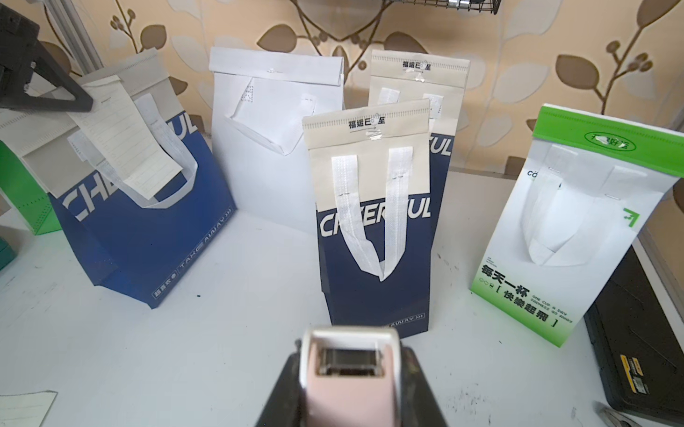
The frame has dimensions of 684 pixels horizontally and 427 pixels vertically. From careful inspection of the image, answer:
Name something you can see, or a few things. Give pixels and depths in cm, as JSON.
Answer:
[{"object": "pink-and-white stapler", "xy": [349, 402], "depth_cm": 7.5}, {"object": "navy bag", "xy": [374, 219], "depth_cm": 34.5}, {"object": "blue bag", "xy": [150, 233], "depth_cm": 42.7}, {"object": "cream receipt", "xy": [125, 136], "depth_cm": 36.5}]

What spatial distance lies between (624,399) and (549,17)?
49.1 centimetres

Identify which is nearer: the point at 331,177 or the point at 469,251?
the point at 331,177

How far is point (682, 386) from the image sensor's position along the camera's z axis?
0.355 meters

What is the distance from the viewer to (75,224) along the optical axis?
36.5cm

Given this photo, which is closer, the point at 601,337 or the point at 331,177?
the point at 331,177

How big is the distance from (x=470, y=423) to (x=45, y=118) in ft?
1.725

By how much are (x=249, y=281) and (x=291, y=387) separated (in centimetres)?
43.9

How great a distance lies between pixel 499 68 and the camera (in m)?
0.536

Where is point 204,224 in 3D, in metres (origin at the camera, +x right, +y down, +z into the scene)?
(-0.224, 0.016, 0.516)

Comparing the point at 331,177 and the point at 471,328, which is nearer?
the point at 331,177

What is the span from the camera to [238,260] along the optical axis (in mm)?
518

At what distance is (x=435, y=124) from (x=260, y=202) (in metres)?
0.319

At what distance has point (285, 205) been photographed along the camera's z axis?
530 mm

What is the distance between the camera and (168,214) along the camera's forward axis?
448mm

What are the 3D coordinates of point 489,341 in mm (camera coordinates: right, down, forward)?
(192, 154, 418)

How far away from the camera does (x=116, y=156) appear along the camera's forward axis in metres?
0.357

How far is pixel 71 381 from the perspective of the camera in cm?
40.4
